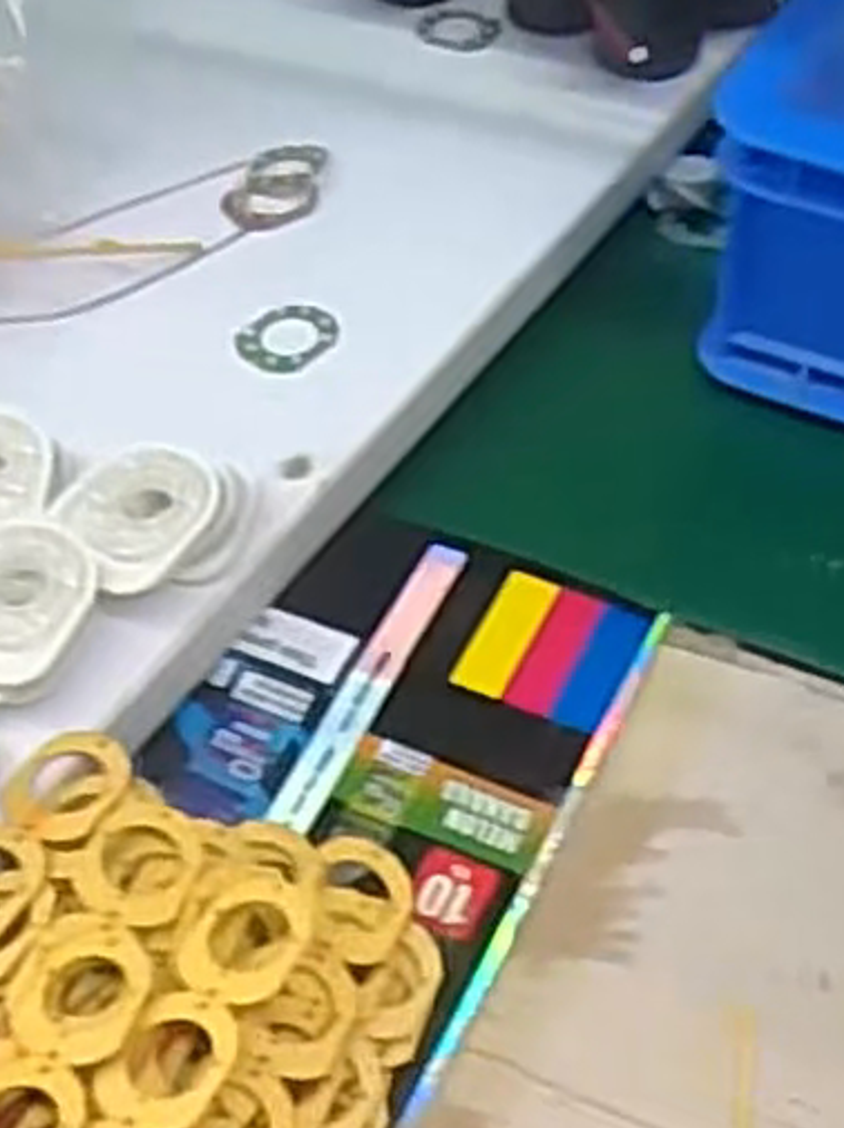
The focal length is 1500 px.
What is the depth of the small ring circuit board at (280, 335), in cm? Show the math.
Endpoints: (232, 340), (339, 339)
True span: about 4.1 cm
Apparent span = sqrt((339 - 232)^2 + (340 - 339)^2) = 107 px
Depth = focal length * true span / apparent span = 1500 * 4.1 / 107 = 57.5 cm
